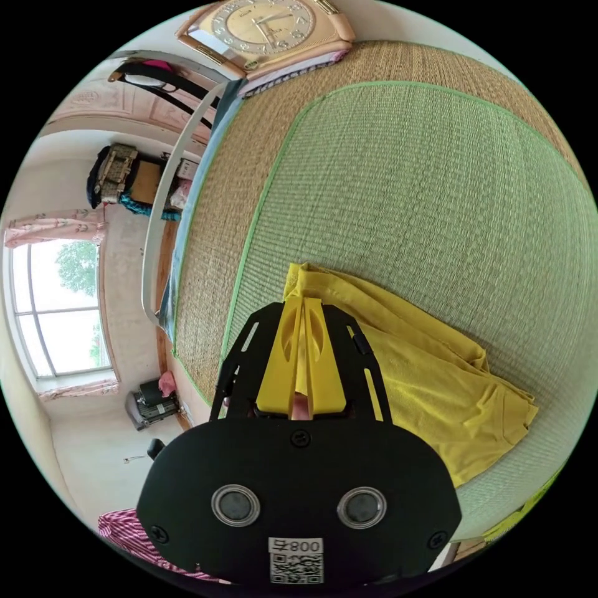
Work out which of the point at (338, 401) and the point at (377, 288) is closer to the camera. point at (338, 401)
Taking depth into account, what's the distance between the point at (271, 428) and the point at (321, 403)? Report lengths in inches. 0.9
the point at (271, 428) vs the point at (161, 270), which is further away point at (161, 270)
